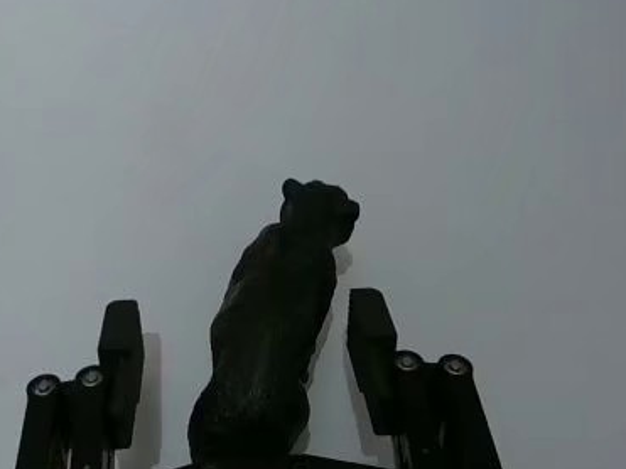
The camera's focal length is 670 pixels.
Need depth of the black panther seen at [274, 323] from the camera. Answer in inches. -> Looks like 6.2 inches.
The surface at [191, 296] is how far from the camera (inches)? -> About 8.1 inches from the camera.
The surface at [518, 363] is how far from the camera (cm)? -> 21.1 centimeters from the camera.
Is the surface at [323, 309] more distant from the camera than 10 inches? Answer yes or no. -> No.
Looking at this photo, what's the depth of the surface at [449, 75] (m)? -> The depth is 0.267 meters.
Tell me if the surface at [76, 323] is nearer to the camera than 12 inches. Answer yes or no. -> Yes.
